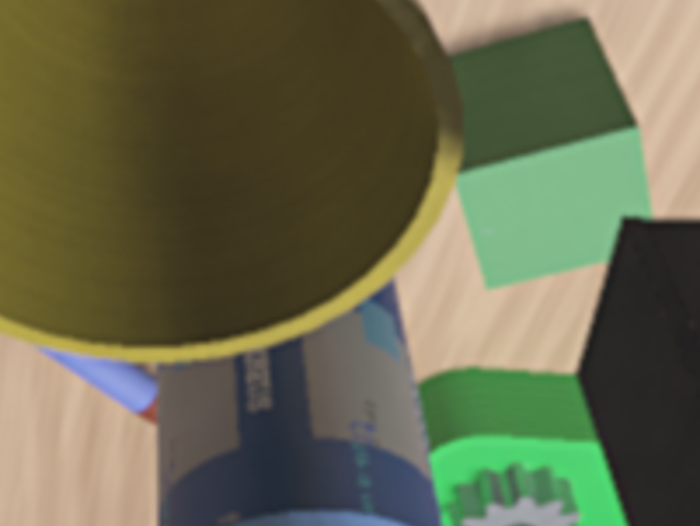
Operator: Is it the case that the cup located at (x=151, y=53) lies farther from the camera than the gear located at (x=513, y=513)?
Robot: no
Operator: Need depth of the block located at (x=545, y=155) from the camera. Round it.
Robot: 0.24 meters or so.
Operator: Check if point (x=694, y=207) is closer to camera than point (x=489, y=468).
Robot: yes
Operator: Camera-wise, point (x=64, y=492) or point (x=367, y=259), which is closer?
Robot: I'd say point (x=367, y=259).
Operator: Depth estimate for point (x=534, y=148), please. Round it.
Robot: I'd say 0.24 meters.
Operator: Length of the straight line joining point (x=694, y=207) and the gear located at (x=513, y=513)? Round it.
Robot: They're about 0.12 meters apart.
